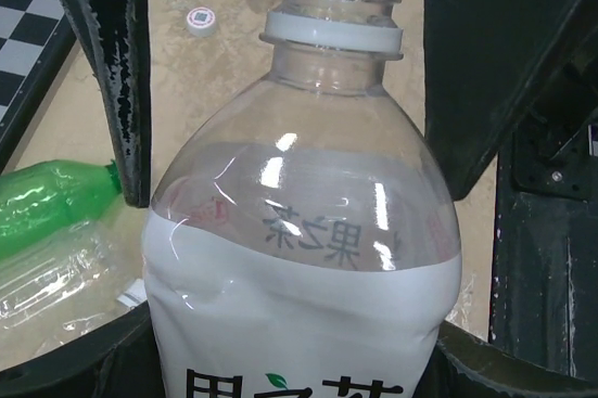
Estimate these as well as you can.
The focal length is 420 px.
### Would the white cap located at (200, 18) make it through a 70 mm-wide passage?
yes

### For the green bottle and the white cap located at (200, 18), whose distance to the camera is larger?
the white cap

